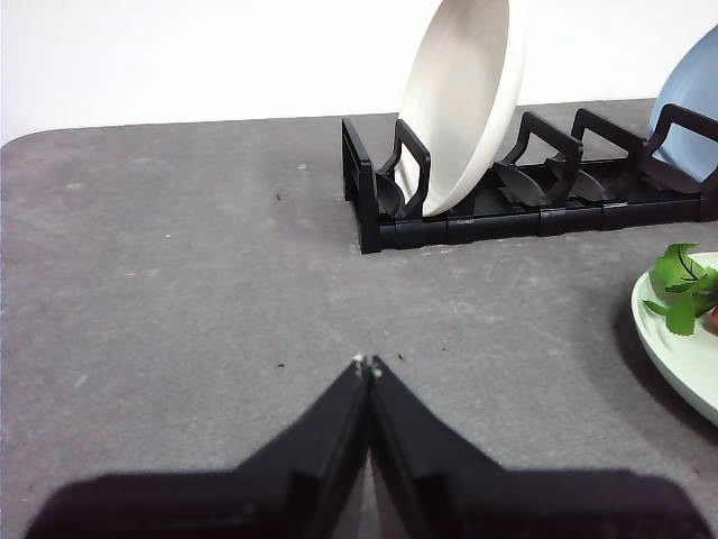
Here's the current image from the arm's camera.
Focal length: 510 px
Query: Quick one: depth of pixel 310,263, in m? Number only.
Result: 0.405
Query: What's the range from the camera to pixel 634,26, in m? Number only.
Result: 0.767
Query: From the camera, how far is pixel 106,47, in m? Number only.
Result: 0.656
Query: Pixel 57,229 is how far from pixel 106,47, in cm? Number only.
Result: 33.1
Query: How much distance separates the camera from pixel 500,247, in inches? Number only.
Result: 16.8
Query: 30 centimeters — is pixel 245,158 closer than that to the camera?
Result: Nope
